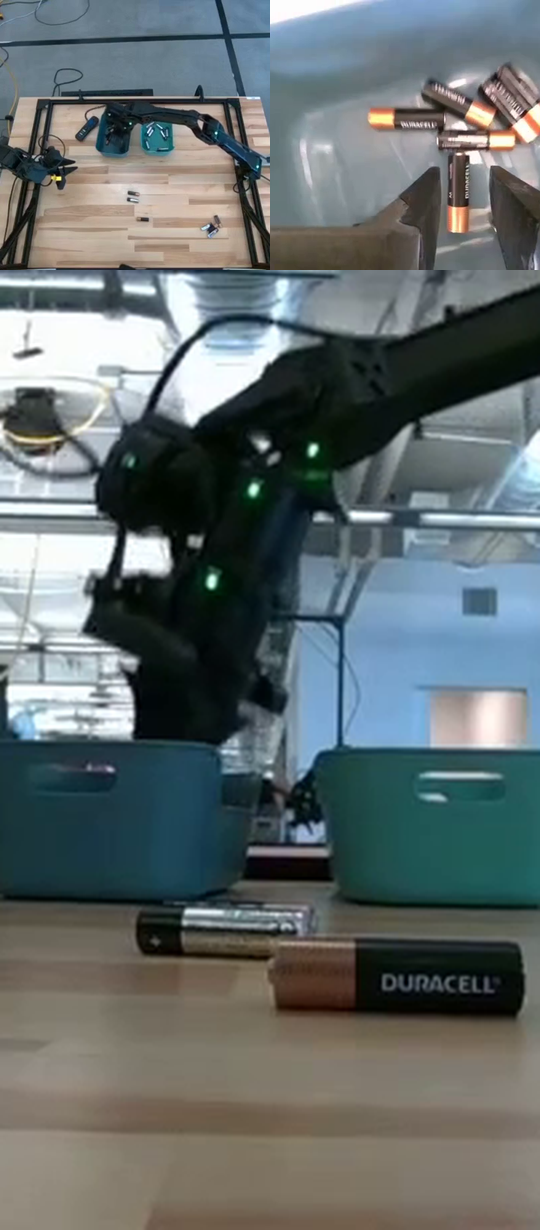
Quick one: fingertip distance to the copper-ended dark battery at column 457, row 190 (inches)?
Answer:
~1.6 inches
